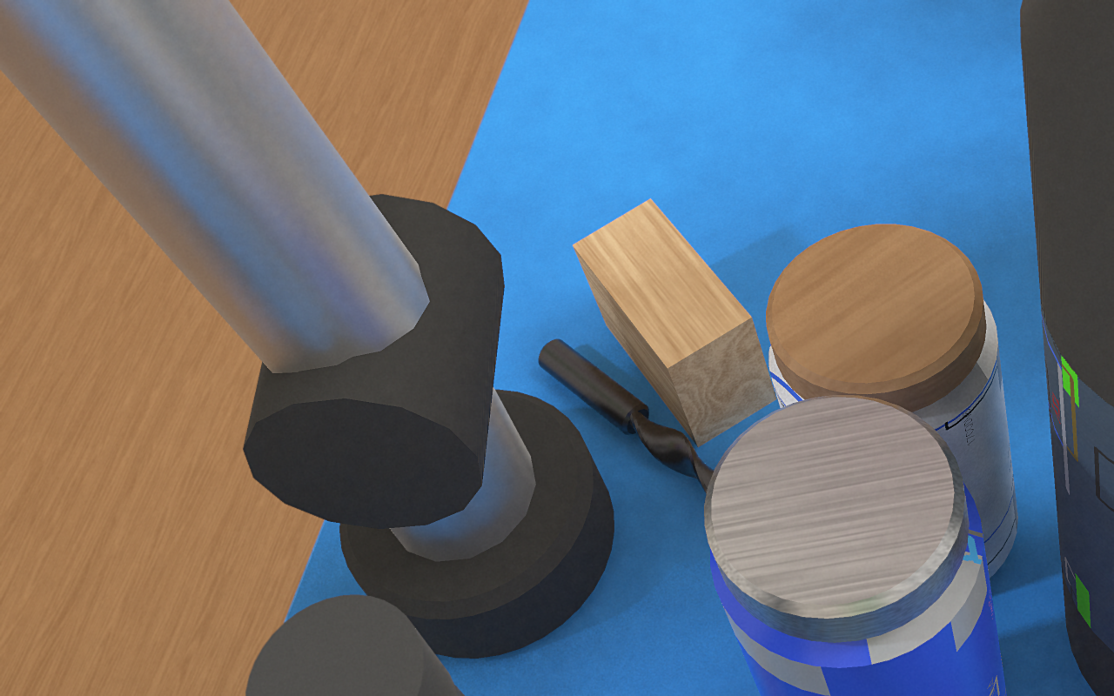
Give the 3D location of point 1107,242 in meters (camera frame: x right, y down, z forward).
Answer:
(0.099, -0.019, 0.290)

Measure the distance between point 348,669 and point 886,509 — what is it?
5.26 inches

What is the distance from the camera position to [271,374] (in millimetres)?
432

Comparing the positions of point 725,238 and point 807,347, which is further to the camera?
point 725,238

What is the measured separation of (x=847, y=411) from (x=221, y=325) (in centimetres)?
160.4

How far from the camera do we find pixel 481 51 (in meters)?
2.057

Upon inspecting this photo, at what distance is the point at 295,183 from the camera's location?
384 mm

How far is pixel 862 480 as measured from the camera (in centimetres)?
34.3

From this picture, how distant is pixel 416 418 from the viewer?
0.417 meters

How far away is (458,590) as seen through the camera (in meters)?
0.492

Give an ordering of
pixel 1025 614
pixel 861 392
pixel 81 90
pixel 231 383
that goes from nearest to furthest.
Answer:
1. pixel 81 90
2. pixel 861 392
3. pixel 1025 614
4. pixel 231 383

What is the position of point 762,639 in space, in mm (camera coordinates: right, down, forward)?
(45, 63, 348)

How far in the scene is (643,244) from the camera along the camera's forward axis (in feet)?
1.773

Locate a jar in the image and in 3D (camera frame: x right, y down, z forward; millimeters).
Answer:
[852, 555], at (61, 43, 333)

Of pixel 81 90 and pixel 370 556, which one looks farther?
pixel 370 556

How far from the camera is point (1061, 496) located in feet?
1.296

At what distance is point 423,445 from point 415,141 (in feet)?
5.228

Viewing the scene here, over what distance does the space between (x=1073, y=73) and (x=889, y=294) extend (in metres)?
0.142
